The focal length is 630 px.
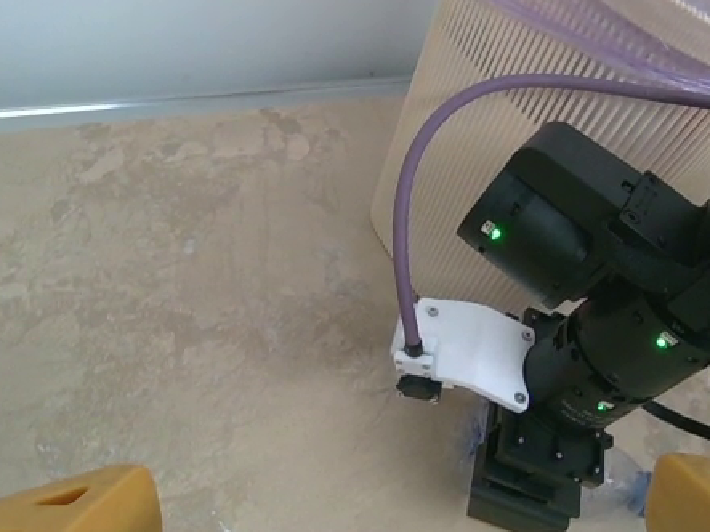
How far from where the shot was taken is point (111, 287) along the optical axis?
449mm

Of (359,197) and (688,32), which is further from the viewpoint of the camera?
(359,197)

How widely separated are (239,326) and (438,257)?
0.160m

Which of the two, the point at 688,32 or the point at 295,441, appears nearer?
the point at 688,32

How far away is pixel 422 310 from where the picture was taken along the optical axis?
341 mm

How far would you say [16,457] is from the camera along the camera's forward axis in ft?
1.176

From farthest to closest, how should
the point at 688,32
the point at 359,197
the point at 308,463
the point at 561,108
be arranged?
1. the point at 359,197
2. the point at 308,463
3. the point at 561,108
4. the point at 688,32

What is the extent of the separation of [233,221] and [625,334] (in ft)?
1.129

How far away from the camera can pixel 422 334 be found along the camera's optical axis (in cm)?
32.8

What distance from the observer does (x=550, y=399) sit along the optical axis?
12.41 inches

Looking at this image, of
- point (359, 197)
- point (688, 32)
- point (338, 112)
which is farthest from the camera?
point (338, 112)

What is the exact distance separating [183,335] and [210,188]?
0.153 m

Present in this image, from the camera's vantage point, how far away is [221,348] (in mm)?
443

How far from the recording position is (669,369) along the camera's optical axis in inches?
10.31

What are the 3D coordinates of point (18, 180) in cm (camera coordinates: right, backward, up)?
(-25.5, -48.7, 6.5)

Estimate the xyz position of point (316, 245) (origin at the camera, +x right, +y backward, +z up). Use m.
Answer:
(-0.032, -0.533, 0.017)

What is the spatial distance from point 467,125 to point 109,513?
1.229ft

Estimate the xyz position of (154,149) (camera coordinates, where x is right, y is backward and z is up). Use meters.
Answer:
(-0.174, -0.553, 0.101)

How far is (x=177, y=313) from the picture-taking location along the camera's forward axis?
0.450 metres

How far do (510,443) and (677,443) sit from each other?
0.271 metres

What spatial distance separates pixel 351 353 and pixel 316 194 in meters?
0.171

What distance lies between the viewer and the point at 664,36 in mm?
294
